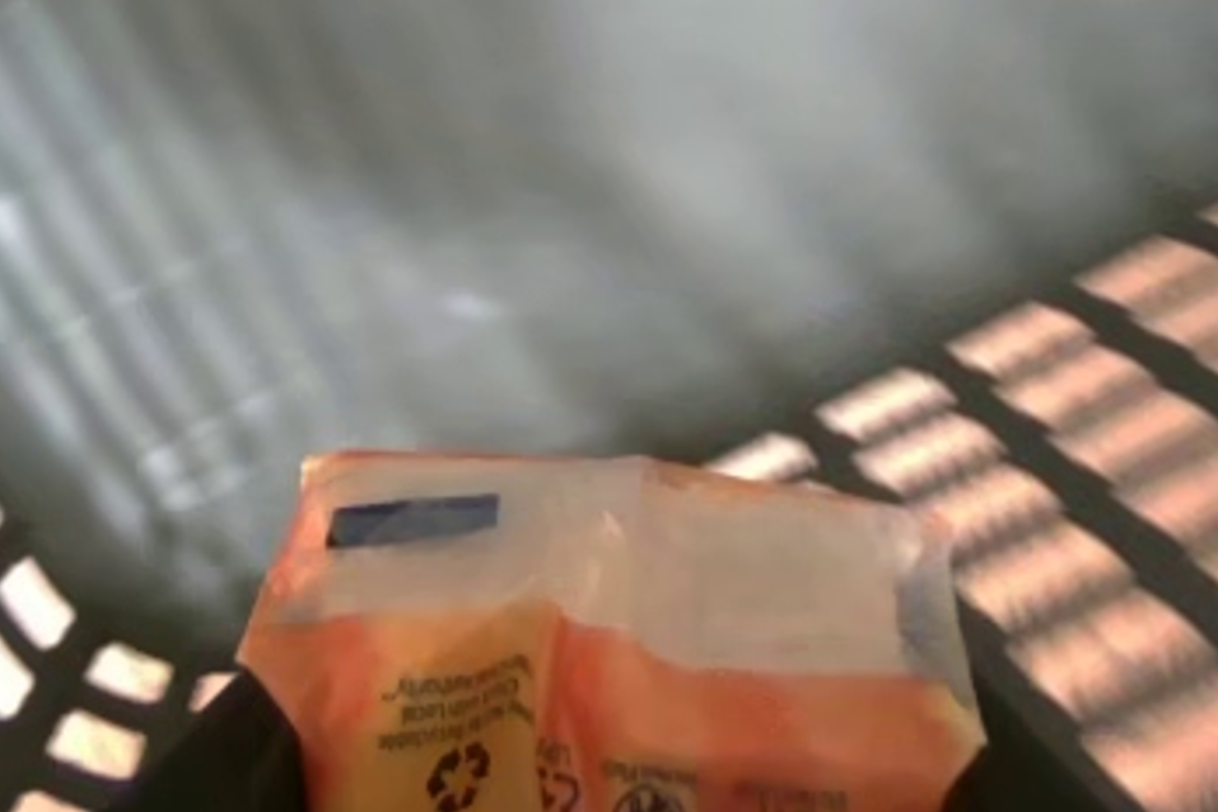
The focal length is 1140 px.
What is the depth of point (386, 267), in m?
0.28
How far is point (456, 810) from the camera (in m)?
0.07
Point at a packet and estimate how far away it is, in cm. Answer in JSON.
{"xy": [603, 663], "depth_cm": 7.2}
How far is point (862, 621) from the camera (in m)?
0.08
